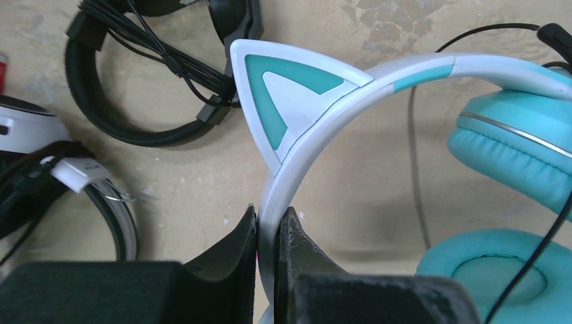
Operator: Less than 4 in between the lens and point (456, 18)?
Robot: no
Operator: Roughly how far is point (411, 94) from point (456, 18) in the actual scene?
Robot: Roughly 3.4 in.
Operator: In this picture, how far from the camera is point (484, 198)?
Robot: Approximately 10.3 in.
